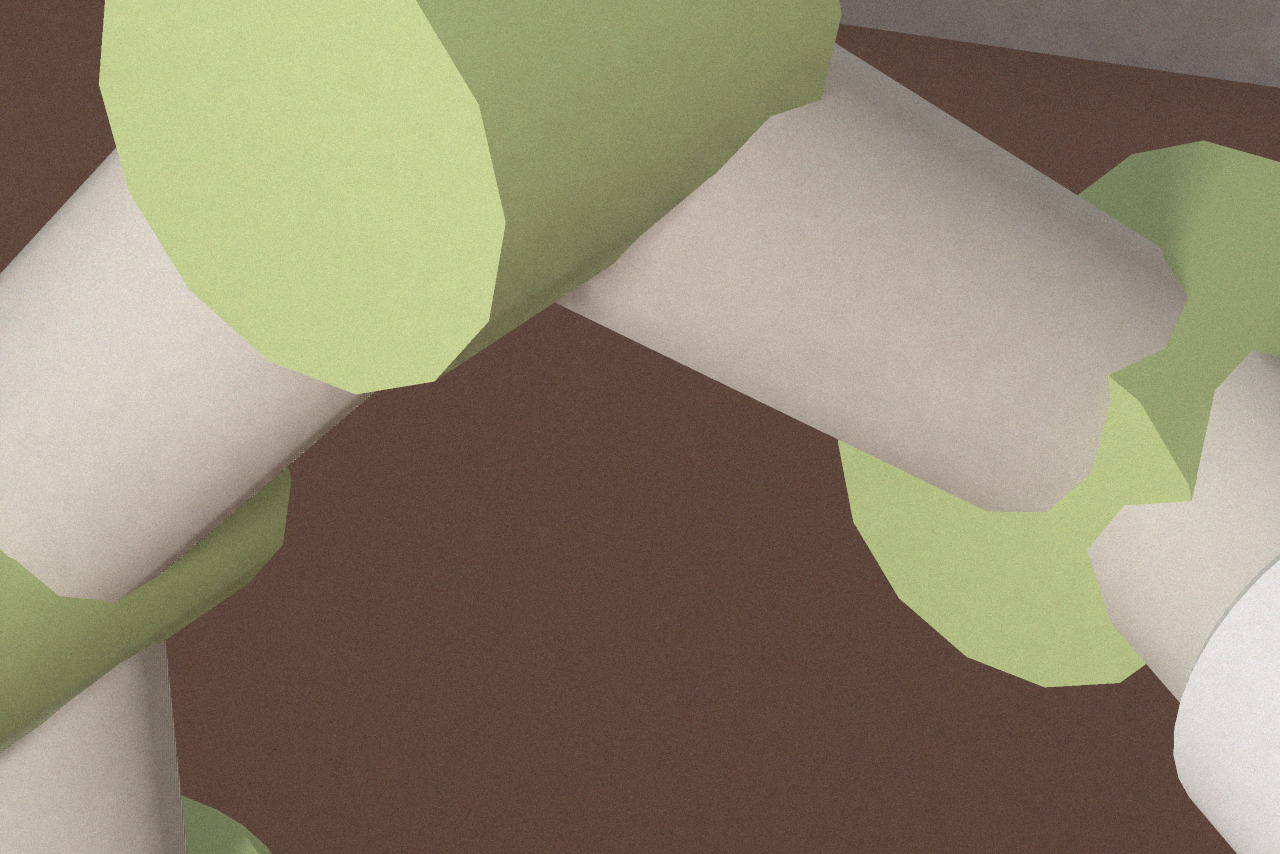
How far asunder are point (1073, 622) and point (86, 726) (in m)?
0.18

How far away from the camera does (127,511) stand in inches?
21.38

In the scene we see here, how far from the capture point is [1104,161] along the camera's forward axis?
9.042 ft

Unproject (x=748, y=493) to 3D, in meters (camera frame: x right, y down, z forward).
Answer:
(0.076, 0.047, 2.329)

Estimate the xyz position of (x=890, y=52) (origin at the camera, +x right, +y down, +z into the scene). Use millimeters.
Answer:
(222, -331, 2938)

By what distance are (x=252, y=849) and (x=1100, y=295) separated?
0.22m

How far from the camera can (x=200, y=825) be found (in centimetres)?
67.7

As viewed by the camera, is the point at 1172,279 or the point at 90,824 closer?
the point at 1172,279

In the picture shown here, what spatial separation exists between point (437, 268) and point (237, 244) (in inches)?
1.48

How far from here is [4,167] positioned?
276.3 centimetres

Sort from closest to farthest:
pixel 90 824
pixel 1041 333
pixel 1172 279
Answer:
pixel 1041 333 < pixel 1172 279 < pixel 90 824

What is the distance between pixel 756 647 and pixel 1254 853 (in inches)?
64.65

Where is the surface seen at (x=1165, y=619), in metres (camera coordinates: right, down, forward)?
(0.088, 0.032, 0.555)

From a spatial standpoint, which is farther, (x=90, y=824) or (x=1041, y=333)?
(x=90, y=824)

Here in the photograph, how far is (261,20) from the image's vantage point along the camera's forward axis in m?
0.44

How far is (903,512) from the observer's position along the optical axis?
595 mm

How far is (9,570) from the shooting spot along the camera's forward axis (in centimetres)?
56.0

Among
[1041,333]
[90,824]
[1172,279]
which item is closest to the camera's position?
[1041,333]

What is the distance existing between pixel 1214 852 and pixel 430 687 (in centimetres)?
50.9

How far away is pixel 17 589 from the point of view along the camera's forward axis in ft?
1.84

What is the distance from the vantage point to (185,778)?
205.8cm

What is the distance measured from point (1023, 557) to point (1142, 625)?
0.094 feet
